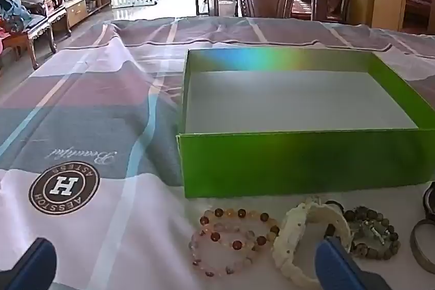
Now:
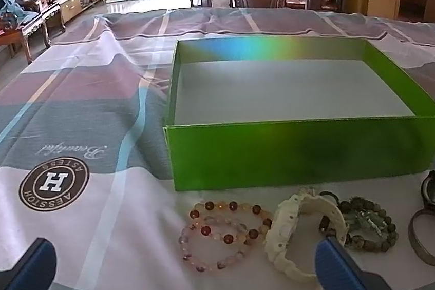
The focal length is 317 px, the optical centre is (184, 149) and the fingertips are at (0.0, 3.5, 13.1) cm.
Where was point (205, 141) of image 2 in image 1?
[215, 149]
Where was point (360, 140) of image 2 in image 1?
[364, 151]
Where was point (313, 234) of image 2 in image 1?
[318, 240]
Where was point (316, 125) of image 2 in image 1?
[322, 136]
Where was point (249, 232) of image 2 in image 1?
[257, 239]
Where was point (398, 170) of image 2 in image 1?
[401, 181]
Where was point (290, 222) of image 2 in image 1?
[298, 230]
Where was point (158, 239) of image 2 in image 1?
[168, 244]
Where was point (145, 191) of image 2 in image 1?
[155, 197]
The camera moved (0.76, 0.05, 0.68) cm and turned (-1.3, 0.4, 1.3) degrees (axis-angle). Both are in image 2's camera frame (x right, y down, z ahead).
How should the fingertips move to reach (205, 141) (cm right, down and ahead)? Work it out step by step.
Match in image 1: (215, 149)
Lens distortion: small
Without the rotation = (215, 149) rotated by (1.3, -0.4, -1.3) degrees = (213, 141)
Disparity in x = 213 - 205 = 8 px, too small to triangulate
Estimated depth: about 25.2 cm
Right of the camera = (x - centre x) * depth / focal length = (205 - 184) * 25.2 / 317 = 1.7 cm
Down from the camera = (y - centre y) * depth / focal length = (141 - 149) * 25.2 / 317 = -0.6 cm
From the fingertips = (right, down, depth) - fingertips = (1.7, -0.6, 25.2) - (0.0, 3.5, 13.1) = (1.7, -4.1, 12.1) cm
Between the fingers? no
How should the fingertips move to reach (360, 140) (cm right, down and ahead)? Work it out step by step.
Match in image 1: (364, 151)
Lens distortion: too large to triangulate
Estimated depth: about 24.6 cm
Right of the camera: about 15.3 cm
Down from the camera: about -0.8 cm
From the fingertips = (right, down, depth) - fingertips = (15.3, -0.8, 24.6) - (0.0, 3.5, 13.1) = (15.3, -4.3, 11.5) cm
Between the fingers? no
